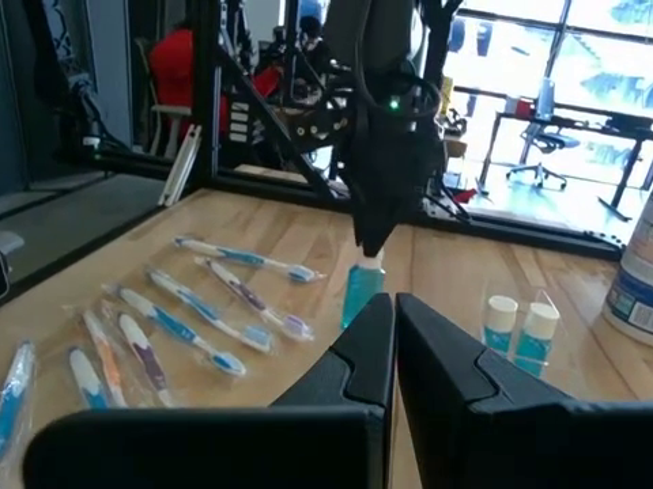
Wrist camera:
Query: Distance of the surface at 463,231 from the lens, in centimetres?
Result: 72.1 cm.
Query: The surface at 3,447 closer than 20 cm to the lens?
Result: nope
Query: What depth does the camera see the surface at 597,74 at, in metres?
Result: Approximately 3.854 m.
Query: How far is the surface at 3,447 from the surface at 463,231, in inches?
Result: approx 24.6 in
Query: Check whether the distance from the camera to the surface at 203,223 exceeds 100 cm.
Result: nope
